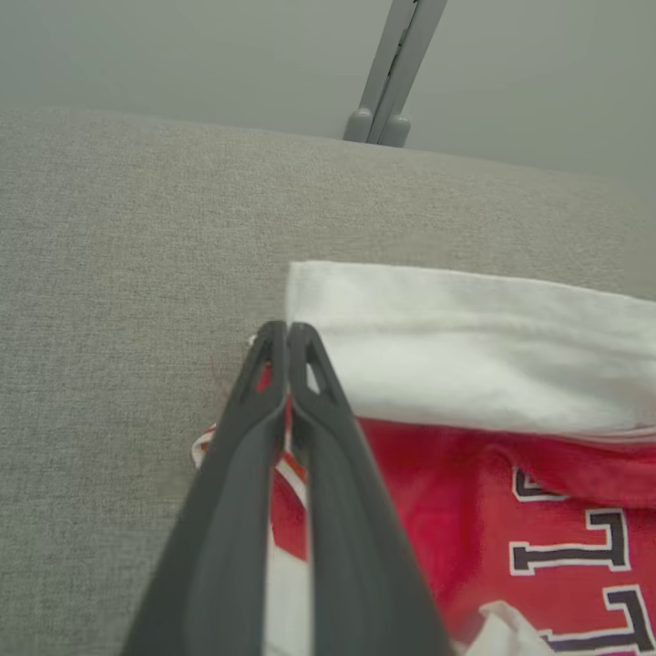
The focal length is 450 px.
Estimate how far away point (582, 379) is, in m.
0.140
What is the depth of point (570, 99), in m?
0.723
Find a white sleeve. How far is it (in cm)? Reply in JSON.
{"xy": [492, 345], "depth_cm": 13.5}
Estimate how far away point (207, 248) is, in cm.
25.7
